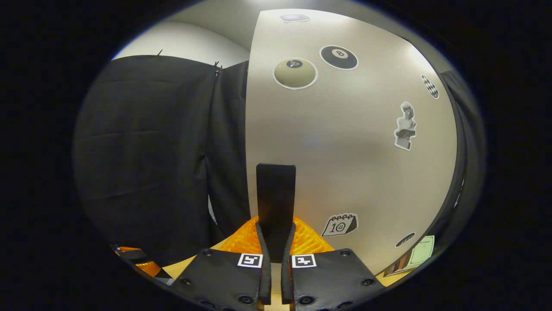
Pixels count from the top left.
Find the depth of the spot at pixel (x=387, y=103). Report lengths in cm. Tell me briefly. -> Roughly 12 centimeters from the viewpoint.
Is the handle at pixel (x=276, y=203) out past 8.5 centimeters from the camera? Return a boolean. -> True
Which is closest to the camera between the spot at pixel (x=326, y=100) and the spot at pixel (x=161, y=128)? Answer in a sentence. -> The nearer one is the spot at pixel (x=326, y=100).
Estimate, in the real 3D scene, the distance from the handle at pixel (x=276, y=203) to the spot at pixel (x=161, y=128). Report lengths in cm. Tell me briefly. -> 86 centimeters or so.
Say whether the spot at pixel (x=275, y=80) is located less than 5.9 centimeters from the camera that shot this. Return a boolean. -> False
